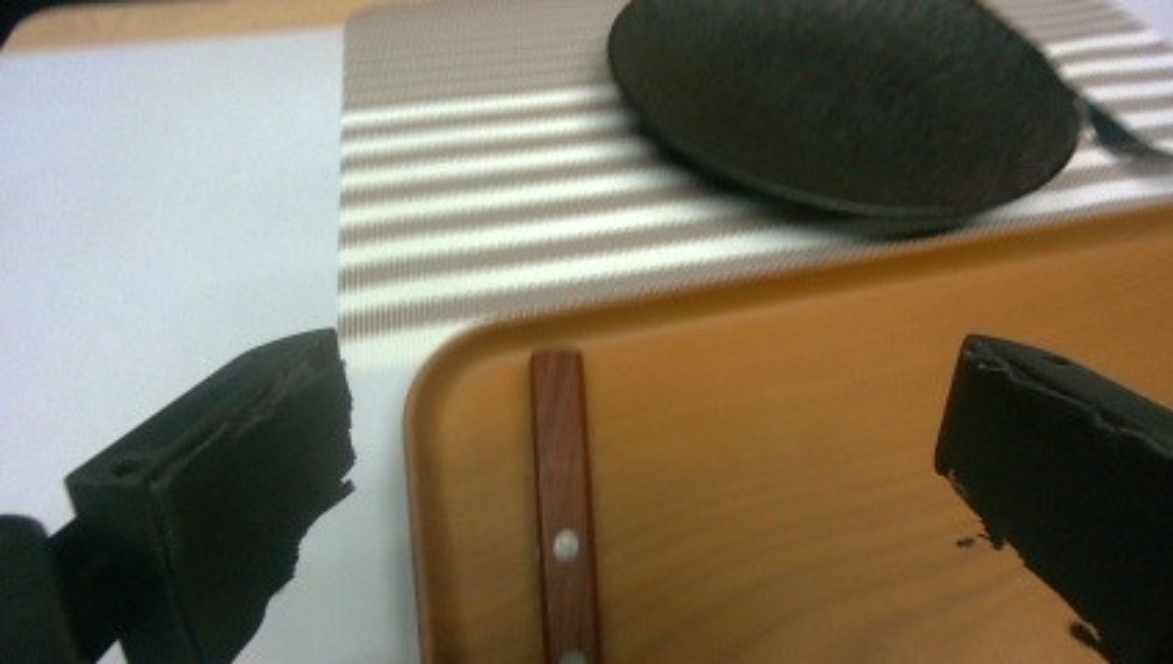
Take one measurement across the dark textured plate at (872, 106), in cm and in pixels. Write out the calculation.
Real size ≈ 19.2 cm
Opposite edges: (634, 107), (1074, 107)
Size in pixels = 1074 - 634 = 440 px
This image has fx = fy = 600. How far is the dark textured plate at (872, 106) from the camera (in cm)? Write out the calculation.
Depth = focal length * real size / size in pixels = 600 * 19.2 / 440 = 26.2 cm
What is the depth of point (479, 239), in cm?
23.3
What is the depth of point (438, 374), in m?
0.182
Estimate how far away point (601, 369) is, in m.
0.193
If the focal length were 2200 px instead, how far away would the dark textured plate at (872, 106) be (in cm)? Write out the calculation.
Depth = focal length * real size / size in pixels = 2200 * 19.2 / 440 = 96.0 cm
